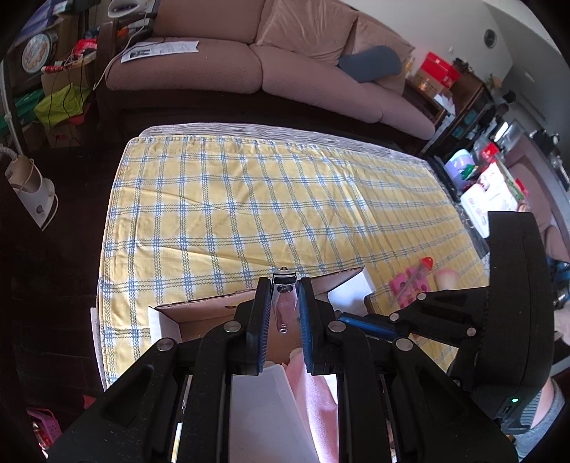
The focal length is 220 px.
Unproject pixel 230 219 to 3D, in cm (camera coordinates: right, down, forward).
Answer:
(-6.0, -1.1, 24.4)

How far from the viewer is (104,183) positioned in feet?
2.038

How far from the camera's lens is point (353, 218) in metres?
0.310

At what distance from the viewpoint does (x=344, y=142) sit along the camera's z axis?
0.447 meters

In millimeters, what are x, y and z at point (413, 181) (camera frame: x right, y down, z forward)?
(319, -117, 464)

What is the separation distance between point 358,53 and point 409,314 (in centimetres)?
153.1

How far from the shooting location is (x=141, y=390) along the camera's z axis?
44mm

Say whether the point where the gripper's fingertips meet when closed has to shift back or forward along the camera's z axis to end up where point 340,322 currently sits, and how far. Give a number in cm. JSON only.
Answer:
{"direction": "back", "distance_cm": 4.9}

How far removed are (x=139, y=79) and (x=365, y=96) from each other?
979 mm

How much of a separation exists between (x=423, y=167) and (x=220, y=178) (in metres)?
0.584

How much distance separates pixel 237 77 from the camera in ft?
2.100

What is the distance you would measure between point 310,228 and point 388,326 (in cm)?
15.9

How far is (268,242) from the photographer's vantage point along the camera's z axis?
0.795 feet

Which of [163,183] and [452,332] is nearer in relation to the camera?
[452,332]

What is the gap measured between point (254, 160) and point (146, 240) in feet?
0.626

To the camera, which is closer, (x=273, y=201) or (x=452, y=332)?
(x=452, y=332)

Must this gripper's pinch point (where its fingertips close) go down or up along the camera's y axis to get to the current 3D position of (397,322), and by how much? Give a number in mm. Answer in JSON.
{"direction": "down", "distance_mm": 33}

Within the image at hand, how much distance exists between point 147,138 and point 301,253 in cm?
28.2

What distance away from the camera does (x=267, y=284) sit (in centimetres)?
11.2

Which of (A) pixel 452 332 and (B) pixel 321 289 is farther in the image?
(B) pixel 321 289

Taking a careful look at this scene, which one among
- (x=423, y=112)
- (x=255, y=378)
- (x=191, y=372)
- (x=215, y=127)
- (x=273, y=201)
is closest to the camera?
(x=191, y=372)

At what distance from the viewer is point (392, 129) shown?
3.480 feet

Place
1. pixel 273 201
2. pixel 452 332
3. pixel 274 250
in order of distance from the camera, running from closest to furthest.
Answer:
pixel 452 332
pixel 274 250
pixel 273 201

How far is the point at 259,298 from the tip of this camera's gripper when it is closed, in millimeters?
34

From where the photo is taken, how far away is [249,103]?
0.760 m

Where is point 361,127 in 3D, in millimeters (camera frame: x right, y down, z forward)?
(398, -524, 994)

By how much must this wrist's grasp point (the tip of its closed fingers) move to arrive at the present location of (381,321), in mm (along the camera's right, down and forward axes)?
(73, 34, 10)
